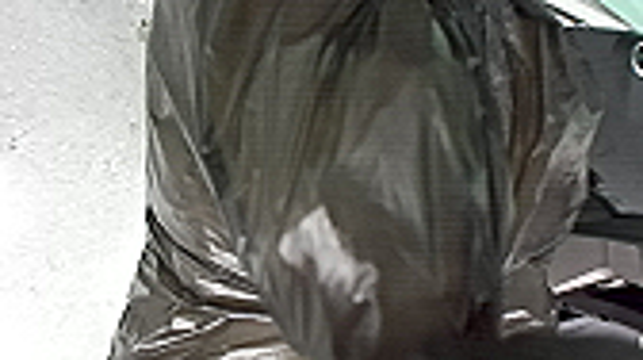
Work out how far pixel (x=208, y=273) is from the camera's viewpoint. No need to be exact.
Around 14 centimeters.
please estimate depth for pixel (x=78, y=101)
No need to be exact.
Around 61 centimeters.
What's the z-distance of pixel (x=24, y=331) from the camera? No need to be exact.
Around 62 centimeters.
